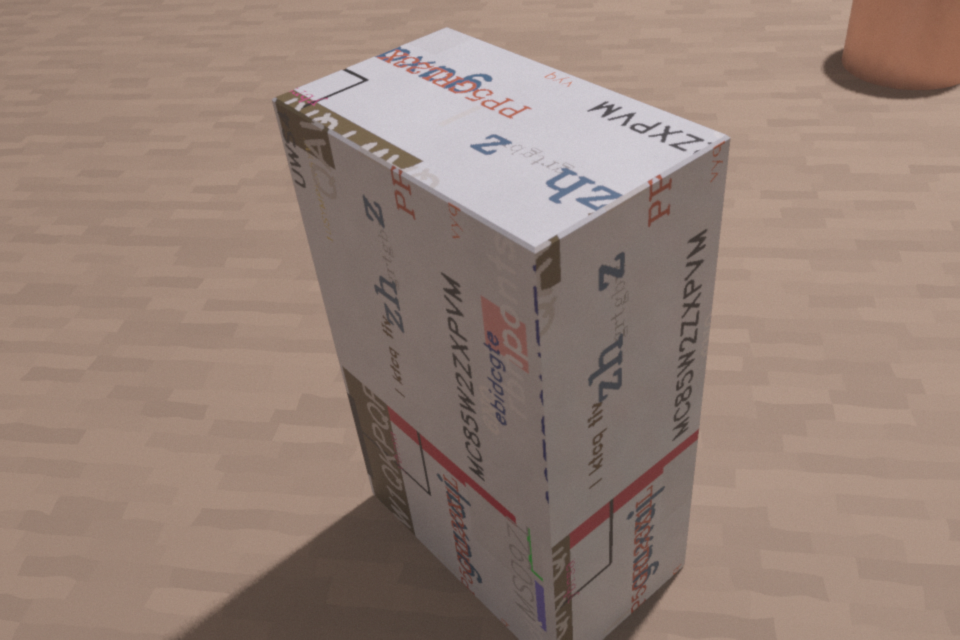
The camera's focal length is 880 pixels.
Could you figure out which of the spot at pixel 587,150 and the spot at pixel 475,436 is farther away?
Answer:
the spot at pixel 475,436
Could you figure out which of the spot at pixel 705,102 and the box seen at 516,315 is farther away?
Answer:
the spot at pixel 705,102
From where this photo was taken, how far away is the spot at pixel 424,393?
Answer:
0.254 m
I'd like the distance from the camera to the spot at pixel 349,330.
Answer:
0.277 m
How far is the spot at pixel 418,424 from me, looking through this camera?
Answer:
0.269 m
depth from camera for the spot at pixel 403,69
Answer:
0.244 m
